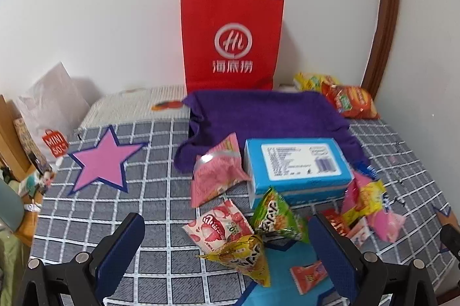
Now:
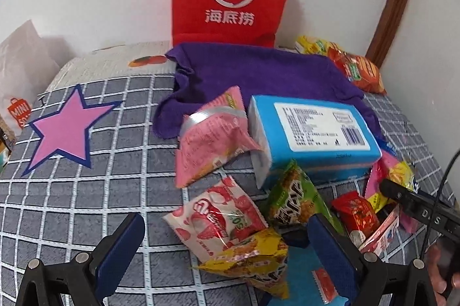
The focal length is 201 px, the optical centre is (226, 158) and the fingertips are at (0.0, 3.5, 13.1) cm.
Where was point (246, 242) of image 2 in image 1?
[235, 240]
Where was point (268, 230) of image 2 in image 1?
[253, 235]
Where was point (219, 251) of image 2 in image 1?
[219, 249]
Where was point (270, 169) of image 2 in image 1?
[255, 194]
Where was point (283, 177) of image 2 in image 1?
[264, 199]
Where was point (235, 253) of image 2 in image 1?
[225, 245]
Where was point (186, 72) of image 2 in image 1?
[198, 119]
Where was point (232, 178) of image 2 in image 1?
[231, 201]
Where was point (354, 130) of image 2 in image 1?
[328, 160]
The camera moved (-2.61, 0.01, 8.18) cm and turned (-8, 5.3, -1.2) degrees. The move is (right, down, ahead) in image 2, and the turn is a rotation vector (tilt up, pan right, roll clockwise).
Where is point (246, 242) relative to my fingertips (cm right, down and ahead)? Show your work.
Match in image 1: (235, 240)
Lens distortion: small
Corrected for the turn = (235, 240) rotated by (8, -5.3, 1.2) degrees = (215, 209)
Shift in y = 209 − 242 = -33 px
Pixels from centre = 209 − 158 = 51 px
Depth = (focal length × move down − pixels from centre × move ahead) ÷ shift = (201 × 0.01 − 51 × 8.18) ÷ (-33) = (2.01 − 417.18) ÷ (-33) = -415.17 ÷ (-33) = 12.6 cm
Right of the camera ≈ 1.4 cm
Down from the camera ≈ 5.7 cm
From the fingertips = (right, down, depth) − fingertips = (1.4, 5.7, 12.6) − (0.0, 3.5, 13.1) = (1.4, 2.2, -0.5) cm
Would closing now pinch that exact spot? no
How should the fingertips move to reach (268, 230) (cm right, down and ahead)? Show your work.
Match in image 1: (253, 235)
Lens distortion: small
Corrected for the turn = (253, 235) rotated by (8, -5.3, 1.2) degrees = (232, 204)
Shift in x = 232 − 268 = -36 px
Pixels from centre = 232 − 226 = 6 px
Depth = (focal length × move right − pixels from centre × move ahead) ÷ shift = (201 × (-2.61) − 6 × 8.18) ÷ (-36) = (-524.61 − 49.08) ÷ (-36) = -573.69 ÷ (-36) = 15.9 cm
Right of the camera ≈ 3.5 cm
Down from the camera ≈ 6.1 cm
From the fingertips = (right, down, depth) − fingertips = (3.5, 6.1, 15.9) − (0.0, 3.5, 13.1) = (3.5, 2.6, 2.8) cm
Would closing now pinch that exact spot? no
